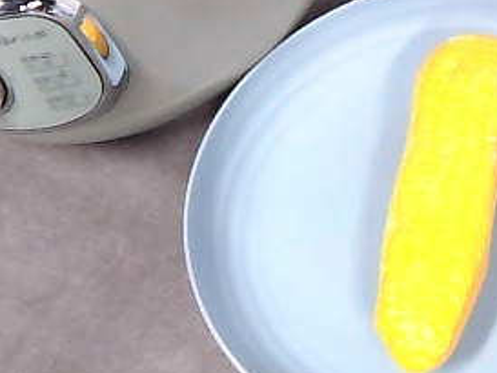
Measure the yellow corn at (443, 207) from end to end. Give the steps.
Physical size ≈ 13.0 cm
Edge pixels: (407, 370), (482, 36)
Size in the image = √((482 - 407)² + (370 - 36)²) = 342 px
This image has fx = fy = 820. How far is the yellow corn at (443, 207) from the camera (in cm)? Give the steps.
Depth = focal length × physical size / size in the image = 820 × 13.0 / 342 = 31.2 cm
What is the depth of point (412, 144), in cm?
31.2
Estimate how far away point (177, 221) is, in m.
0.369
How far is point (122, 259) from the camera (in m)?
0.371
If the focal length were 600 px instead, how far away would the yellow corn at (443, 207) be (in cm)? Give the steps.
Depth = focal length × physical size / size in the image = 600 × 13.0 / 342 = 22.8 cm
